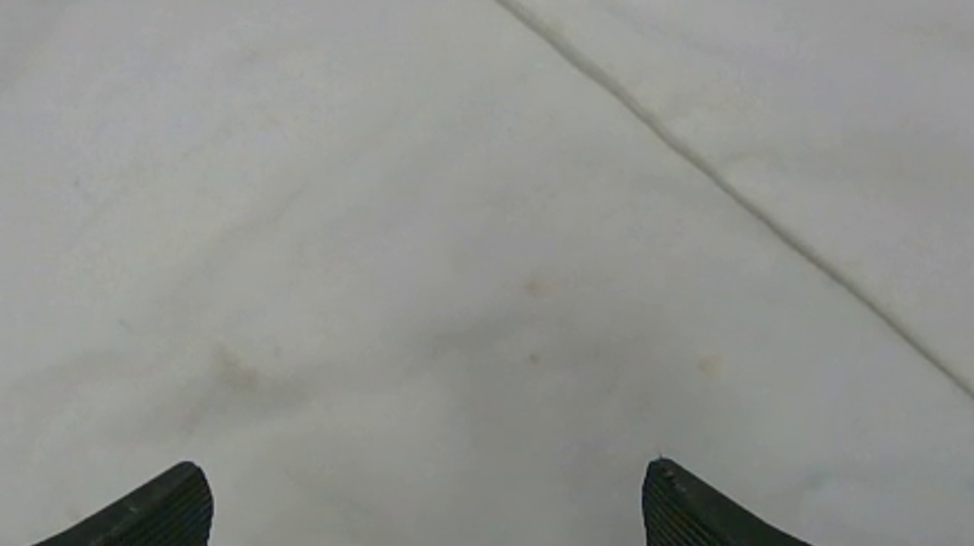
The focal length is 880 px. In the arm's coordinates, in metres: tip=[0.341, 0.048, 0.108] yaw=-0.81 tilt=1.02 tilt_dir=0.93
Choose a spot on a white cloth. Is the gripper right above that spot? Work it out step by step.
White cloth: at (150, 161)
Spot straight below the gripper: (526, 481)
Offset right in the image ≈ -0.120 m
Offset up in the image ≈ 0.102 m
Image right, in the arm's axes = (cos(yaw), sin(yaw)) = (cos(-0.81), sin(-0.81)) = (0.689, -0.724)
Image up, in the arm's axes = (-sin(yaw), cos(yaw)) = (0.724, 0.689)
Move = offset right * image right + offset up * image up = -0.120 * (0.689, -0.724) + 0.102 * (0.724, 0.689) = (-0.009, 0.157) m
New position = tip + move = (0.341, 0.048) + (-0.009, 0.157) = (0.332, 0.205) m
Length of the move = sqrt((-0.009)^2 + 0.157^2) = 0.157 m
Lined up (within 0.02 m)? 0.157 >= 0.02, so no
